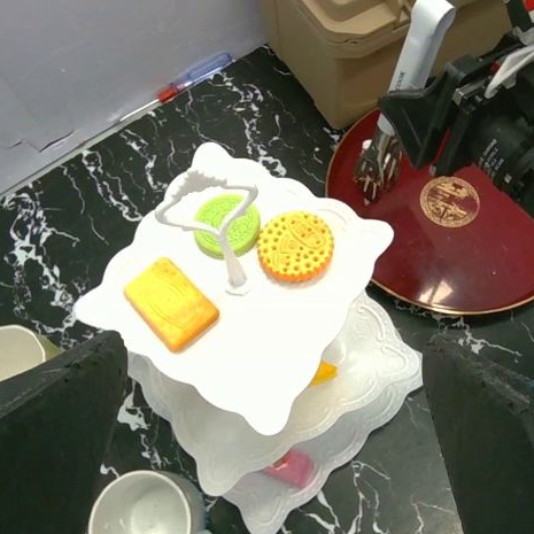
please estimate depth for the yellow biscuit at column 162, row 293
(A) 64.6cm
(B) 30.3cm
(B)
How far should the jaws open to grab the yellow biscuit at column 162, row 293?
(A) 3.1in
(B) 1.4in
(B)
